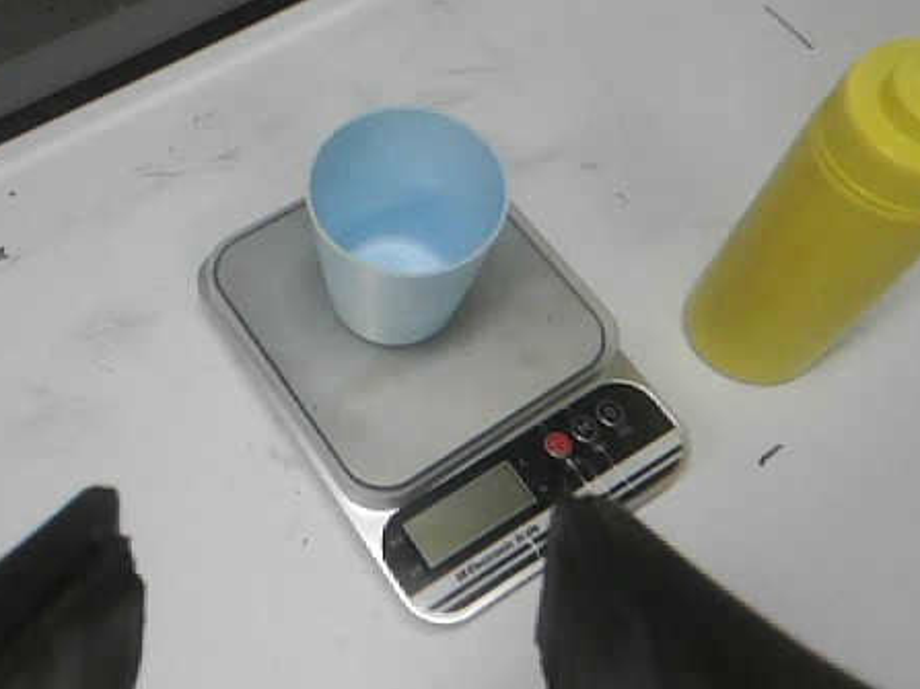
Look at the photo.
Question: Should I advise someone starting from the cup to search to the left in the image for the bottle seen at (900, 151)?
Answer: no

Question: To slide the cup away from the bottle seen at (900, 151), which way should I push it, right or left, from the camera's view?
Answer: left

